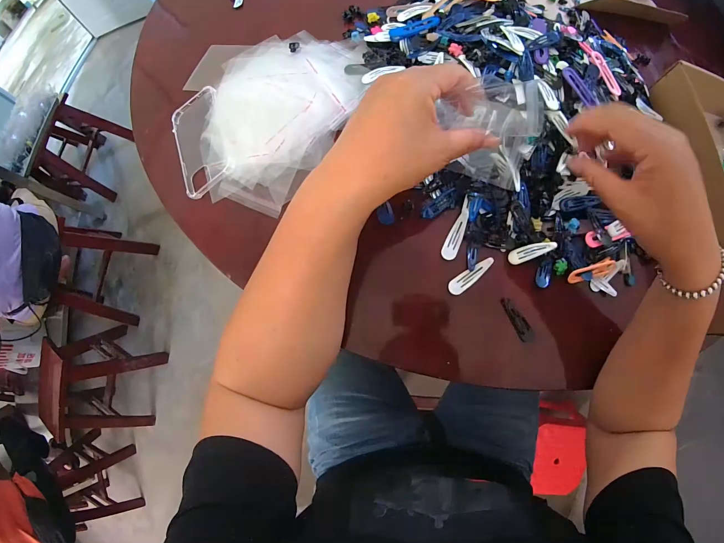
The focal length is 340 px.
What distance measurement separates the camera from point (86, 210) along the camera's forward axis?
4.339 feet

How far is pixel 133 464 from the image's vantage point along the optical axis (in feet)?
3.777

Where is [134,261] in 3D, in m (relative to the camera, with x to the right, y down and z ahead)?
(-1.011, -0.041, 1.270)

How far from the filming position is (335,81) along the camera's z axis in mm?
319

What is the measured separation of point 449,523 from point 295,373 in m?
0.173

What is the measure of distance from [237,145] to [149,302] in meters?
1.236

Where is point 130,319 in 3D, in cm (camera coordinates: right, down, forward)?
(-100.2, 20.6, 121.5)

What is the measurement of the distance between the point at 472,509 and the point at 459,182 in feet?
0.933

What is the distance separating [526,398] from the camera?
496mm

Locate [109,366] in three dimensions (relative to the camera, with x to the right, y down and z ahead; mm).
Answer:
(-944, 349, 971)

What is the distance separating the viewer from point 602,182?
0.173 m

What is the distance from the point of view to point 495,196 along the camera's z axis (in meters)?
0.291

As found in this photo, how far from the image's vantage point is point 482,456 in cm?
40.4

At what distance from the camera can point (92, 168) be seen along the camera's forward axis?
4.962 ft

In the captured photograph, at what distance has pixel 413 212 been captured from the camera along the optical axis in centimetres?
31.0

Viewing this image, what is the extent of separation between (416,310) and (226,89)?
1.051 feet
